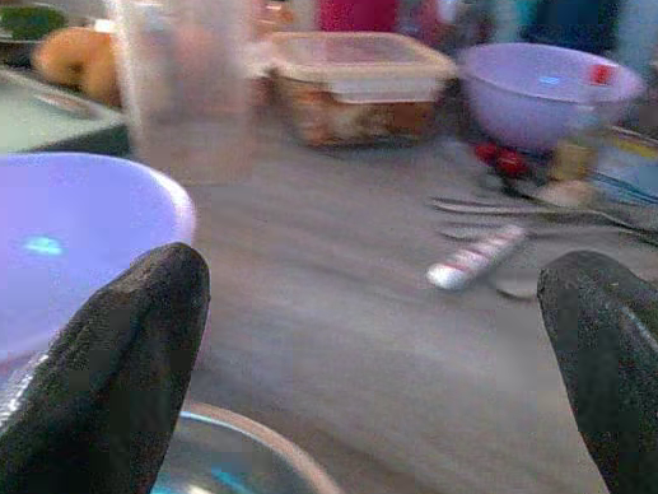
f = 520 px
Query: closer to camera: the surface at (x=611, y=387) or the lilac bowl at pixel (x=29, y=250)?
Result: Closer: the surface at (x=611, y=387)
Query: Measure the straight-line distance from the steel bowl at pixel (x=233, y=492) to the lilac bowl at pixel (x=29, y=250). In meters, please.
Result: It comes to 0.149 meters.
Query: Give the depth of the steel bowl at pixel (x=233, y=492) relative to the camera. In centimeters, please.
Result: That's 14.9 centimeters.
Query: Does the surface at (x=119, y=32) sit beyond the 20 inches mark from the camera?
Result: no
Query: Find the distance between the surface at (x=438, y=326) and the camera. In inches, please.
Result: About 9.6 inches from the camera.
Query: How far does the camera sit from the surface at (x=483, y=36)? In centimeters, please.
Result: I'd estimate 53.6 centimeters.
